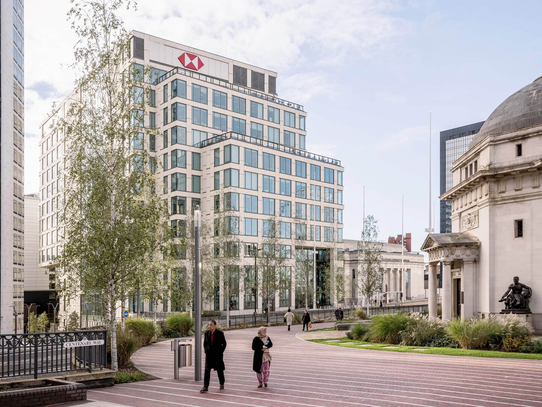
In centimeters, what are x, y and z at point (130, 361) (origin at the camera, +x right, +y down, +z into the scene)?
(-558, 623, 2106)

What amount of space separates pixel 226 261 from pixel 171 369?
31125 millimetres

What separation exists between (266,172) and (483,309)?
42478 millimetres

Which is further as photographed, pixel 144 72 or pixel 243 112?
pixel 243 112

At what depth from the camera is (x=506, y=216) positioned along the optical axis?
33.1 m

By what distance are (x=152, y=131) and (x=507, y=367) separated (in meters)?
16.8

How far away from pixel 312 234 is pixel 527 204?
157 ft

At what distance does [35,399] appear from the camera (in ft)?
43.5

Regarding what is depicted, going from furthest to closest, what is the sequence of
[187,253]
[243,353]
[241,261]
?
1. [241,261]
2. [187,253]
3. [243,353]

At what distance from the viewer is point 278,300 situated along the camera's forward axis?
7393cm

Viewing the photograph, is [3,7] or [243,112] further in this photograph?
[243,112]

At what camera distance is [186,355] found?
716 inches

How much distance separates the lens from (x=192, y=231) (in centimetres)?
5144

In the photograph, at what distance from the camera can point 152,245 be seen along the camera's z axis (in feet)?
70.4

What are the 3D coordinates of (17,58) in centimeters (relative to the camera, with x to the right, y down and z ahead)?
(-2820, -1613, 5926)

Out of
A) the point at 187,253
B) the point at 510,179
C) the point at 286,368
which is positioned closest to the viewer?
the point at 286,368

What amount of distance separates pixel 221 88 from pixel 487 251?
1932 inches

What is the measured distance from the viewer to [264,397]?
14.3 meters

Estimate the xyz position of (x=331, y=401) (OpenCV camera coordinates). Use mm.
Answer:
(1571, 5108, 13751)

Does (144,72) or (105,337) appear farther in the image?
(144,72)

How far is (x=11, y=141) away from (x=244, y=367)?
46880 mm

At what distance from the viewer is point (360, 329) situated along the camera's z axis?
104 feet

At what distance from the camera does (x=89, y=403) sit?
44.6 feet
